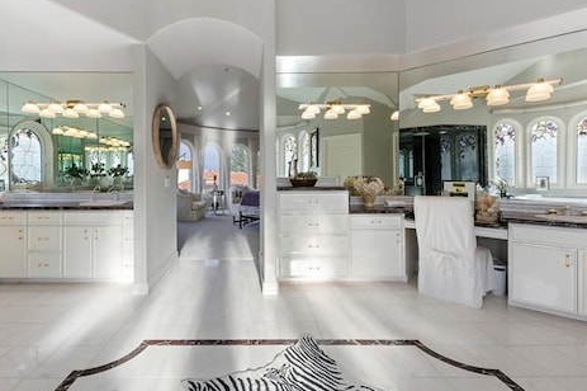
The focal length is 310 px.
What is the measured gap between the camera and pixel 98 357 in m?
2.13

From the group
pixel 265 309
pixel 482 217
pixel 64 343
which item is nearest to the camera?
pixel 64 343

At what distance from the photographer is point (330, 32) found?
148 inches

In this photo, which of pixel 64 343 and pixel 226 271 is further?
pixel 226 271

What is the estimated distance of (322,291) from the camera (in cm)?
361

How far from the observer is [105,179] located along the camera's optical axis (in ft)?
13.6

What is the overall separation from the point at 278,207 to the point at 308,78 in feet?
6.03

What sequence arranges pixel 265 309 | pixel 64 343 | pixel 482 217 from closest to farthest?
1. pixel 64 343
2. pixel 265 309
3. pixel 482 217

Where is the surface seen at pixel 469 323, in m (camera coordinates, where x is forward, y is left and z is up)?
(3.03, -1.47, -1.07)

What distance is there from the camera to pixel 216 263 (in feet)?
14.6

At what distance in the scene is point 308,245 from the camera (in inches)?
148

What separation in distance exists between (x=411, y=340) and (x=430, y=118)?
2829 mm

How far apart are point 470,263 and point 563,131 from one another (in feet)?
6.22

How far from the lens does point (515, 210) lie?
4.02 meters

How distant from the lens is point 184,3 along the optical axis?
3021 mm

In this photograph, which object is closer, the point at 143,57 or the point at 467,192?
the point at 143,57

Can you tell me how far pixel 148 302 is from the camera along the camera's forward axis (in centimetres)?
306

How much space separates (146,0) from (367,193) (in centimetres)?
335

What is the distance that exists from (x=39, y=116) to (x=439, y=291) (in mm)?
5370

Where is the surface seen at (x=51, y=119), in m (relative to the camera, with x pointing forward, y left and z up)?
(3.89, 3.38, 1.05)

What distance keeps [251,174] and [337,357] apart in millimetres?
9334

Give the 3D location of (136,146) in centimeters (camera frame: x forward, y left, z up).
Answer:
(320, 173, 54)

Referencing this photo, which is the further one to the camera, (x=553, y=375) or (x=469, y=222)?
(x=469, y=222)
